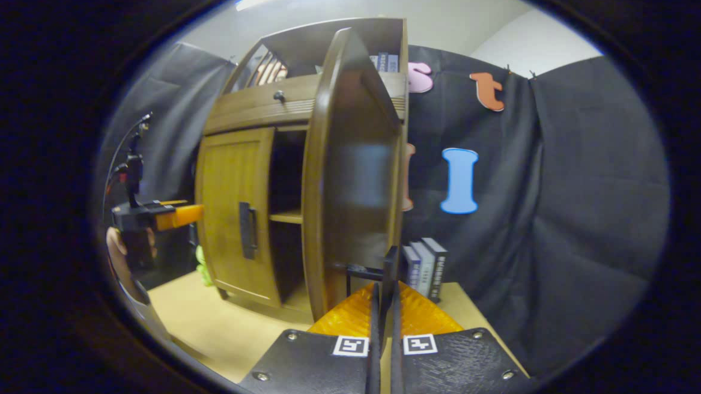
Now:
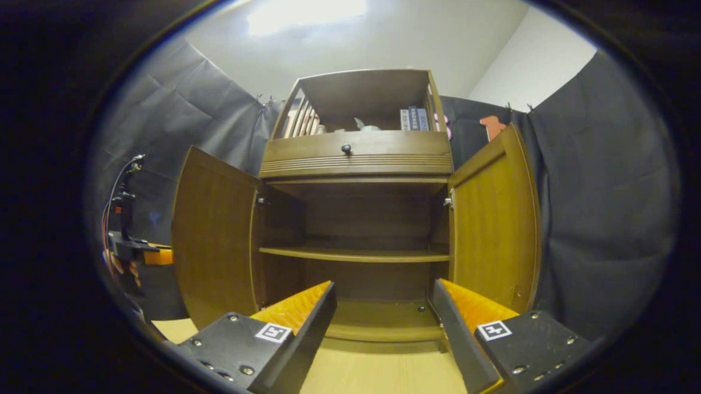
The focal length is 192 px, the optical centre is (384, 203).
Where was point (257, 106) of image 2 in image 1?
[229, 66]
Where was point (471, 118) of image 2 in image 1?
[459, 70]
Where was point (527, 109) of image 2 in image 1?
[529, 75]
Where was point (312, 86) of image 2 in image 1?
[275, 42]
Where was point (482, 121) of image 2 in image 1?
[472, 76]
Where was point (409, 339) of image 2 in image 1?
hidden
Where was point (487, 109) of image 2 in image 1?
[481, 66]
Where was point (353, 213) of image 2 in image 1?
hidden
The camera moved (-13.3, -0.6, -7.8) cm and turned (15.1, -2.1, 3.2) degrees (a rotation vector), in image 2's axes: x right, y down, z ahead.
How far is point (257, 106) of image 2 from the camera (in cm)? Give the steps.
In image 1: (229, 66)
Lens distortion: too large to triangulate
Depth by eye ≈ 81.1 cm
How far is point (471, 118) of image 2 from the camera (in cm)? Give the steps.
In image 1: (459, 70)
Lens distortion: too large to triangulate
Depth by eye ≈ 93.5 cm
